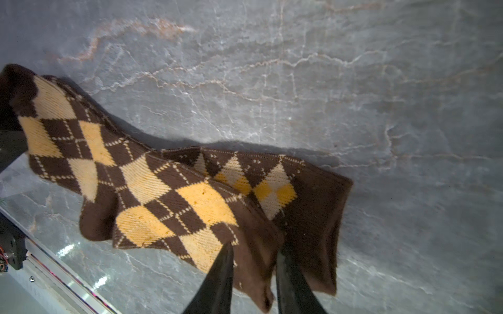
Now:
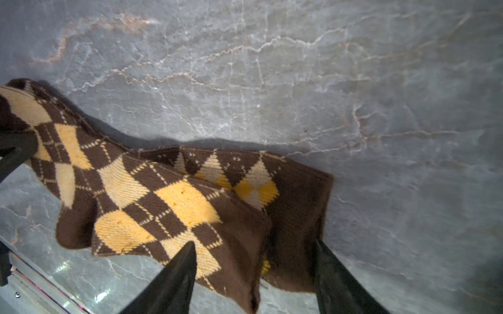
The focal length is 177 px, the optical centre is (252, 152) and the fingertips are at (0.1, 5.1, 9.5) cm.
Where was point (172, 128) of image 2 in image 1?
[200, 133]
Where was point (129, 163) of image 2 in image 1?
[152, 162]
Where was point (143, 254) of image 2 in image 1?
[162, 248]
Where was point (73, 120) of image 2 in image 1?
[97, 118]
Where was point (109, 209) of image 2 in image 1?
[131, 204]
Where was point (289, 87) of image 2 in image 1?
[322, 102]
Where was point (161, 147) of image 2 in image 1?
[183, 147]
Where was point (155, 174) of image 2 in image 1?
[177, 174]
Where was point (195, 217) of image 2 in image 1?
[214, 216]
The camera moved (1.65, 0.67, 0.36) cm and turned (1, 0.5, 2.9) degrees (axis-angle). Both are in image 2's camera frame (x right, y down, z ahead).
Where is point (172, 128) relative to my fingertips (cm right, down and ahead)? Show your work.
Same point in image 1: (200, 133)
Lens distortion: small
Corrected for the turn = (200, 133) rotated by (-1, -0.5, -2.9) degrees = (198, 139)
Parallax in x = 198 - 172 = 26 px
Pixels from centre = 198 - 252 = -54 px
Depth = (focal length * move right - pixels from centre * move ahead) / parallax = (177 * 1.65 - (-54) * 0.36) / 26 = (292.05 - (-19.44)) / 26 = 311.49 / 26 = 12.0 cm
Right of the camera = (x - centre x) * depth / focal length = (172 - 252) * 12.0 / 177 = -5.4 cm
Down from the camera = (y - centre y) * depth / focal length = (128 - 152) * 12.0 / 177 = -1.6 cm
From the fingertips = (right, down, depth) - fingertips = (-5.4, -1.6, 12.0) - (0.1, 5.1, 9.5) = (-5.5, -6.7, 2.5) cm
Is that point where the fingertips would close? no
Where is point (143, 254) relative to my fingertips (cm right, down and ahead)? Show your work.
Same point in image 1: (162, 248)
Lens distortion: small
Corrected for the turn = (162, 248) rotated by (-1, -0.5, -2.9) degrees = (164, 257)
Parallax in x = 164 - 143 = 21 px
Pixels from centre = 164 - 252 = -88 px
Depth = (focal length * move right - pixels from centre * move ahead) / parallax = (177 * 1.65 - (-88) * 0.36) / 21 = (292.05 - (-31.68)) / 21 = 323.73 / 21 = 15.4 cm
Right of the camera: about -9.5 cm
Down from the camera: about 8.3 cm
From the fingertips = (right, down, depth) - fingertips = (-9.5, 8.3, 15.4) - (0.1, 5.1, 9.5) = (-9.6, 3.2, 5.9) cm
Is that point where the fingertips would close? no
